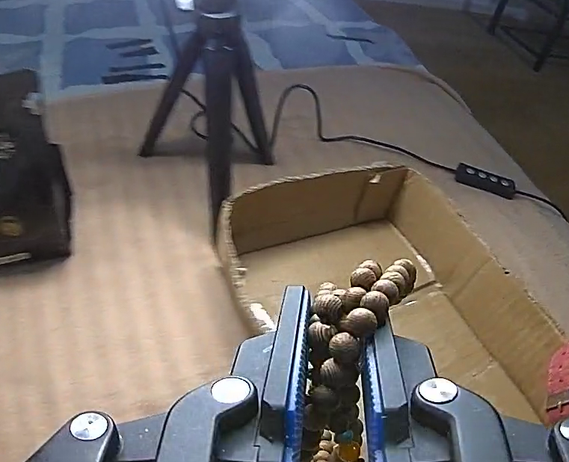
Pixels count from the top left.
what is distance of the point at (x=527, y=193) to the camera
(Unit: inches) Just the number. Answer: 17.9
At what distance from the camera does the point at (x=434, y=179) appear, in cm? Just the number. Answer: 45.8
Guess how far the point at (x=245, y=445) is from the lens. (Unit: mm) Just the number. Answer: 75
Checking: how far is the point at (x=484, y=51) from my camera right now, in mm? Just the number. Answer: 1578
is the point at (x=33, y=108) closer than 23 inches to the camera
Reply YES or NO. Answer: YES
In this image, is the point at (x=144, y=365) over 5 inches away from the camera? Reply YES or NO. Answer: YES
